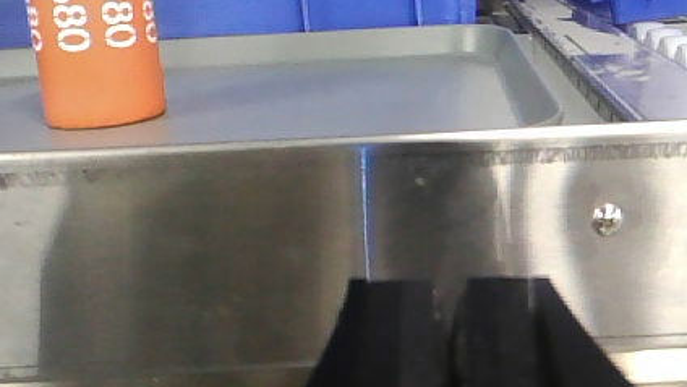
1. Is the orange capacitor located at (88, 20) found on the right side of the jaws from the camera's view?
no
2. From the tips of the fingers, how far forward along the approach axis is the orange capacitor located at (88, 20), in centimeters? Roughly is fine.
21cm
